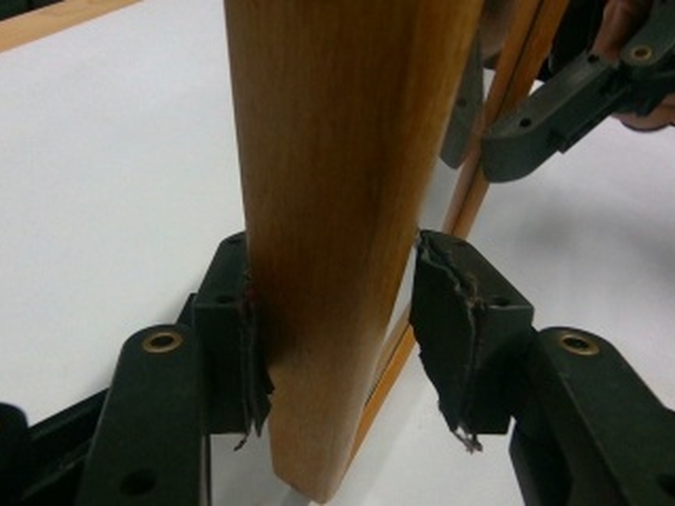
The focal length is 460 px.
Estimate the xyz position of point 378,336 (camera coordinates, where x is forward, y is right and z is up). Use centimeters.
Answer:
(8.3, 0.7, -1.5)

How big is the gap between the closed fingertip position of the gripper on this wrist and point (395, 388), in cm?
10.6

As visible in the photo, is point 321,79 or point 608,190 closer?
point 321,79

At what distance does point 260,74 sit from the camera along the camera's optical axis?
0.052m

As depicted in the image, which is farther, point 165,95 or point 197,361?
point 165,95

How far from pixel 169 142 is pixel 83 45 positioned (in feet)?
0.510

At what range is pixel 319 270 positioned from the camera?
0.069 metres

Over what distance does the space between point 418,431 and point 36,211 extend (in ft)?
0.729

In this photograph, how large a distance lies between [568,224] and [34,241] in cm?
31.3

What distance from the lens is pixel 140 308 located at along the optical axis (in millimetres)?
206

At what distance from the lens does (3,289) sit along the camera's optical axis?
19.9cm

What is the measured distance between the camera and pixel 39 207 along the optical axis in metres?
0.236

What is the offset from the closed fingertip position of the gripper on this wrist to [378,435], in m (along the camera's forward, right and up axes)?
(0.074, 0.016, -0.067)

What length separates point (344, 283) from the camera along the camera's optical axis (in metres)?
0.070

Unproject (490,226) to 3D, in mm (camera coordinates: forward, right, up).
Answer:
(289, 93, 16)

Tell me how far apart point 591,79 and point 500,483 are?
0.148 meters

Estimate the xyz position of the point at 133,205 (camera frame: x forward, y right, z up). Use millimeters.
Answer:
(249, -115, 27)

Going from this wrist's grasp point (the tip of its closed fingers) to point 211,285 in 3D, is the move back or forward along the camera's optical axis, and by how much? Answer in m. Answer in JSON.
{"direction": "back", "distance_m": 0.035}

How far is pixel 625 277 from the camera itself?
0.279 metres

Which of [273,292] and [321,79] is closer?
[321,79]

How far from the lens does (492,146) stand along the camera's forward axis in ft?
0.476

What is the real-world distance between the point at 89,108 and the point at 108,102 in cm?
1.4

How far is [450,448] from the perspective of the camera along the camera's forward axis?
7.46 inches

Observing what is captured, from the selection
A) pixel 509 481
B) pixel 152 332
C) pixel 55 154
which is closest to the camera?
pixel 152 332

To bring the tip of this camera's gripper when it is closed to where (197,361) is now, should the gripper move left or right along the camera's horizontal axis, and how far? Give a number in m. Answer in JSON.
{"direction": "left", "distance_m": 0.020}

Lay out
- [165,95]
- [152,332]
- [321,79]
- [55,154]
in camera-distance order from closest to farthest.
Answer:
[321,79], [152,332], [55,154], [165,95]
